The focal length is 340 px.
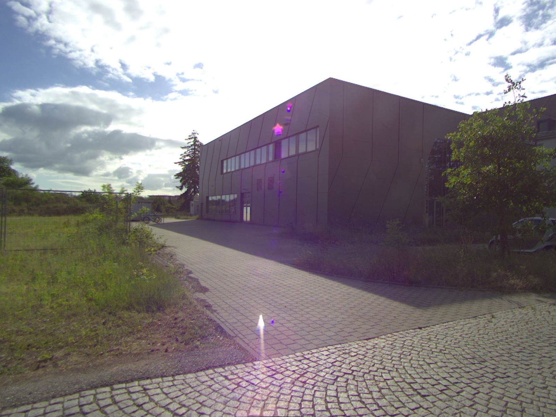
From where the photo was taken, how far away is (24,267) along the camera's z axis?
713 cm

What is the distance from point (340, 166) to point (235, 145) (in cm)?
1663

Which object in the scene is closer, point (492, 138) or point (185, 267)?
point (185, 267)

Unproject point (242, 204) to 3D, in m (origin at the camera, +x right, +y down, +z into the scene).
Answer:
(-3.76, -0.40, 36.04)

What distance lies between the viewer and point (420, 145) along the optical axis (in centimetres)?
2755

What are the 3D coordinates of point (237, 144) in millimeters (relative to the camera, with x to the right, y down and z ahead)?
(-4276, -6609, 36576)

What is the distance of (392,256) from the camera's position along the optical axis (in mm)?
8098

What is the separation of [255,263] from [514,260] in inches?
254

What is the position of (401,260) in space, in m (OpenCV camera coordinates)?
(3.04, 1.24, 8.41)

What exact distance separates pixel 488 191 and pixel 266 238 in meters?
8.59

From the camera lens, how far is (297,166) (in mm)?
26230

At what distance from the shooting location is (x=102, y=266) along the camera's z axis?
7.14 m

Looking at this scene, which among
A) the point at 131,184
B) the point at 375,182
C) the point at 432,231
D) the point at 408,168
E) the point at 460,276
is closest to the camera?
the point at 460,276

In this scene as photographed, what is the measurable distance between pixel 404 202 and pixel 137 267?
23.4 meters

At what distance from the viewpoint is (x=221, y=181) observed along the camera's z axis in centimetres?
4056

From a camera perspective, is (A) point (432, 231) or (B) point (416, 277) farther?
(A) point (432, 231)

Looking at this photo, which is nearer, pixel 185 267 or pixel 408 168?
pixel 185 267

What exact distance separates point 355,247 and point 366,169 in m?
16.1

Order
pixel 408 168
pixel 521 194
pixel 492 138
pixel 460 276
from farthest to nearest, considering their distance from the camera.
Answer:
pixel 408 168
pixel 492 138
pixel 521 194
pixel 460 276

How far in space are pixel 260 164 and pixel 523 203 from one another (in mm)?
22879

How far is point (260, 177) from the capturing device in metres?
31.6

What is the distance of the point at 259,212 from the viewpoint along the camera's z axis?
31.5m

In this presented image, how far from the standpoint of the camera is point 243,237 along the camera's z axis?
621 inches
